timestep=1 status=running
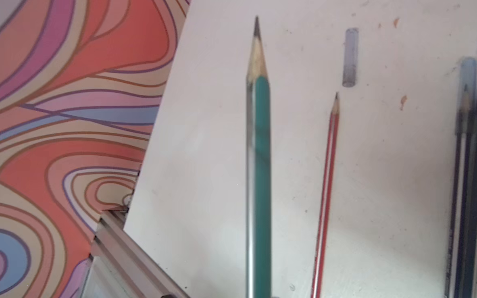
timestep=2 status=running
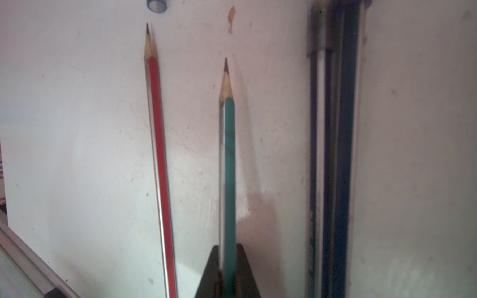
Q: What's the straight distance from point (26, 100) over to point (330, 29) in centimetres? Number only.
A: 29
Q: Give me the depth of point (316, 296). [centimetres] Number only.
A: 8
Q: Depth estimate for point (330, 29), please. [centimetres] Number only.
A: 7
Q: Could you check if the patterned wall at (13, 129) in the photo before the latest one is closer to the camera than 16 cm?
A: No
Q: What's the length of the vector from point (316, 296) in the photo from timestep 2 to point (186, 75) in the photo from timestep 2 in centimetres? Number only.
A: 12
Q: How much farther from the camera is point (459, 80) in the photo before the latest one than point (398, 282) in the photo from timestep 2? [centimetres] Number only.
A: 10
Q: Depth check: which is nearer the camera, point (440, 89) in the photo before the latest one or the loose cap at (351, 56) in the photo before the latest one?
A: point (440, 89) in the photo before the latest one
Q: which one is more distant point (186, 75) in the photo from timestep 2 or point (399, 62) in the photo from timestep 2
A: point (186, 75) in the photo from timestep 2
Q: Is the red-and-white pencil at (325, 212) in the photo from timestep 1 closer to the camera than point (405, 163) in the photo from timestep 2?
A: No
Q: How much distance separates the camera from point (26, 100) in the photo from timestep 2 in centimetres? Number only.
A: 18
